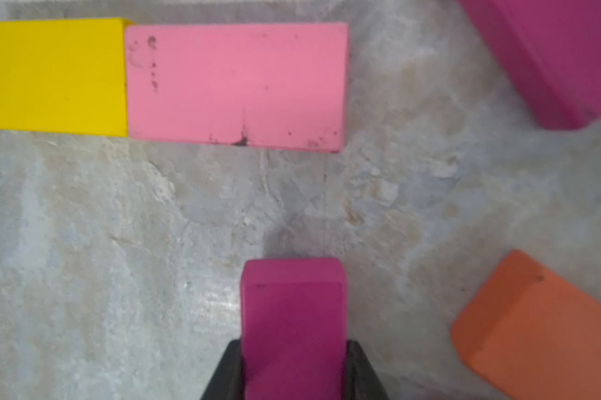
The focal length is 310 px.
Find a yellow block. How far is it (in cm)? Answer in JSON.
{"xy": [42, 70], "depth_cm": 9.4}
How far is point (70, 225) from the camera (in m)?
0.117
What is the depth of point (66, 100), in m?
0.094
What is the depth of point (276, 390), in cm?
8.2
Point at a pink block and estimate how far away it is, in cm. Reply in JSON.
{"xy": [249, 84], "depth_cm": 8.1}
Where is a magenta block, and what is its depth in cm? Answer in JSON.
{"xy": [292, 290], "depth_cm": 7.9}
